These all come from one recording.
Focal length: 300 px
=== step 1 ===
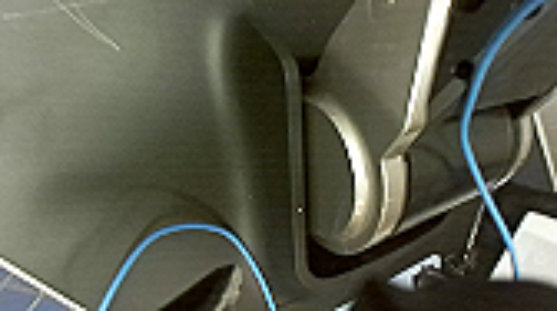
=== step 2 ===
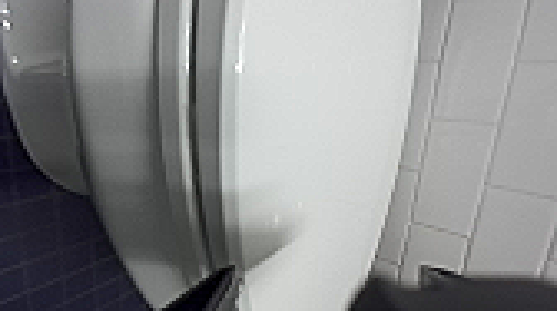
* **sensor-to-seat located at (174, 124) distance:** 133 mm
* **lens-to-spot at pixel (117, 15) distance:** 135 mm
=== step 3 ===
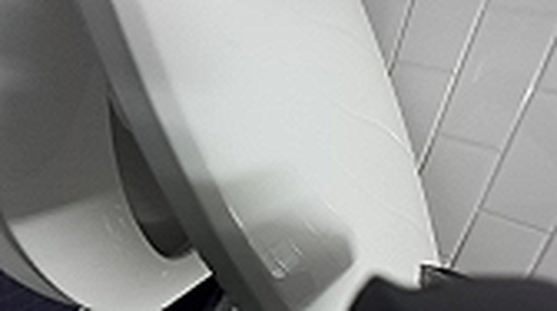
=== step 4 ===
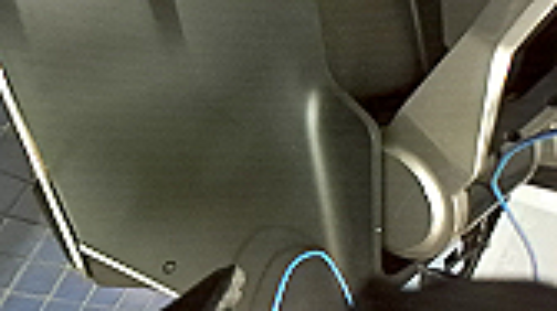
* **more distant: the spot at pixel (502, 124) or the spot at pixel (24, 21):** the spot at pixel (502, 124)
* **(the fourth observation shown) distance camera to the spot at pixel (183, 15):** 194 mm
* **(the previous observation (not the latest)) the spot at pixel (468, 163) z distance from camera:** 370 mm
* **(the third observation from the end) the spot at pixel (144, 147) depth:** 150 mm
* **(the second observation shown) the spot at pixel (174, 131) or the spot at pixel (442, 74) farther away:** the spot at pixel (442, 74)
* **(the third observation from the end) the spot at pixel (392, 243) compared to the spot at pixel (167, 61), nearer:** the spot at pixel (167, 61)
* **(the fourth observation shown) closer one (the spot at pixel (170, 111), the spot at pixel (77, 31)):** the spot at pixel (77, 31)
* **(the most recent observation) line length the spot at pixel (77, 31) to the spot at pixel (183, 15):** 63 mm
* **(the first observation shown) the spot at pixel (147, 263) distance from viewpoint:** 197 mm
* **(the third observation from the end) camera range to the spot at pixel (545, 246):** 382 mm
